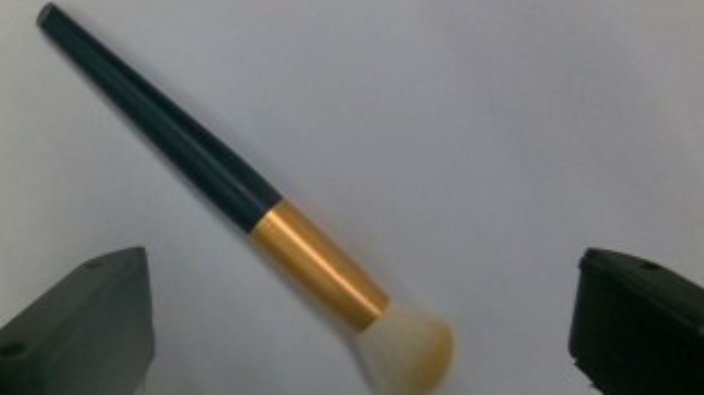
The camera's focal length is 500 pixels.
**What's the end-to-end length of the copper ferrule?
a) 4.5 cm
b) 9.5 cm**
a) 4.5 cm

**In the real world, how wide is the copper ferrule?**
1.6 cm.

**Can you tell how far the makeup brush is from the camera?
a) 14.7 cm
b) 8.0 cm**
a) 14.7 cm

